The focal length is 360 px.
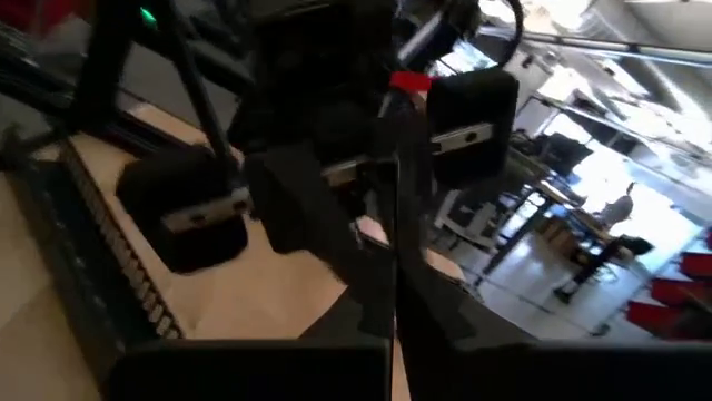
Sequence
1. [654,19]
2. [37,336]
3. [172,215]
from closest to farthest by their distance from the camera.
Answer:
[172,215]
[37,336]
[654,19]

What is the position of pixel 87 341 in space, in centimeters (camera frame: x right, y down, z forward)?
(-21.8, 11.1, 28.5)

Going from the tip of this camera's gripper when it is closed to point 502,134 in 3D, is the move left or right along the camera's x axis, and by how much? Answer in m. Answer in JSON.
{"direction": "right", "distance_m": 0.071}

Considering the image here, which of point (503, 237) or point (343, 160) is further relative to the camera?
point (503, 237)

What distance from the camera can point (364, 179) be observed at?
19.9cm

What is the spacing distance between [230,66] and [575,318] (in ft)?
14.216

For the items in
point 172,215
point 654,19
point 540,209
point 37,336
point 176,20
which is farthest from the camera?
point 654,19

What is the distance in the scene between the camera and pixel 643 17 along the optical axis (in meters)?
3.890

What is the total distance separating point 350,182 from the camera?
0.652 ft

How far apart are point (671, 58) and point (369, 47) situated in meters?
5.118

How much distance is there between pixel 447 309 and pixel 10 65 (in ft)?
2.217

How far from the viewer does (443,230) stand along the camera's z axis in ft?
8.691

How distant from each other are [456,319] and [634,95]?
18.871 ft

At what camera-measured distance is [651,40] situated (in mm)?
3990

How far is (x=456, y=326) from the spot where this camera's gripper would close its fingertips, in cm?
4.8

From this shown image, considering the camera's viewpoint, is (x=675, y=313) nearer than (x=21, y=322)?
No

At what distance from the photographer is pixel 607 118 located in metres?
4.671

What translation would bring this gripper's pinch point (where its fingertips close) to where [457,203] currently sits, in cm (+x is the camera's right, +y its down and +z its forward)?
(66.9, -1.6, 239.4)

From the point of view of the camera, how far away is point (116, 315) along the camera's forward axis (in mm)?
311

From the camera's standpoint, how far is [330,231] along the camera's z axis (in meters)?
0.159

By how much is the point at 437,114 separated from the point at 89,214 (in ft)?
1.230

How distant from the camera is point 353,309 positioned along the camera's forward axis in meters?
0.068

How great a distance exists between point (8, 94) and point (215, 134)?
26.5cm

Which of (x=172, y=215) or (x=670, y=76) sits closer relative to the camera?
(x=172, y=215)

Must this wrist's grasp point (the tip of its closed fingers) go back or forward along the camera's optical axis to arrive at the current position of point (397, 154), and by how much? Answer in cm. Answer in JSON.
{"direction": "forward", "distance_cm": 7.2}

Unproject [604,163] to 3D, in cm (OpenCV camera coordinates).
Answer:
(320.6, -52.1, 467.0)

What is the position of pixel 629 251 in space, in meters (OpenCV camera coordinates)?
(3.026, 0.541, 4.001)
